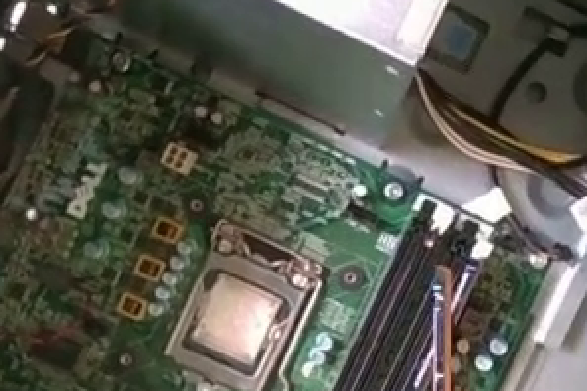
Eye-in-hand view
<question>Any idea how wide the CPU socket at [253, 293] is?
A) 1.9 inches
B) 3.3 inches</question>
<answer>A)</answer>
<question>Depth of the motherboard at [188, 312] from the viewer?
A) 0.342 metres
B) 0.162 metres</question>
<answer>A)</answer>
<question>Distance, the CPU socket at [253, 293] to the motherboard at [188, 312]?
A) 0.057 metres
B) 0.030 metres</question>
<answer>B)</answer>
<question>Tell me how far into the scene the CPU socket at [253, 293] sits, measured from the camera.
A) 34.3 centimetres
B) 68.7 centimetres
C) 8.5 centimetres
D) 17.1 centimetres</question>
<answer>A)</answer>
